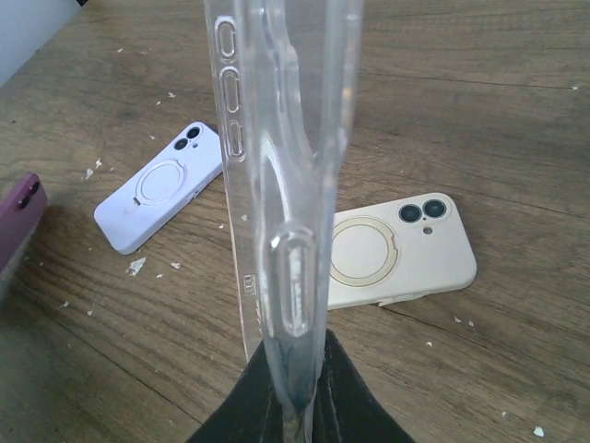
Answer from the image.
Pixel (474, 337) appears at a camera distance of 23 cm.
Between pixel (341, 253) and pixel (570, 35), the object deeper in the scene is pixel (570, 35).
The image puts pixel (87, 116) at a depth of 49 cm.
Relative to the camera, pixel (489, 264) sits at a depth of 25 cm.
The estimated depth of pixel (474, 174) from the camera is 29 cm.
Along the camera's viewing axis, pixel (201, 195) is 36 cm out.
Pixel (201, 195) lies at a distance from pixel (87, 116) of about 26 cm.
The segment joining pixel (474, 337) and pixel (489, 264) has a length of 5 cm.
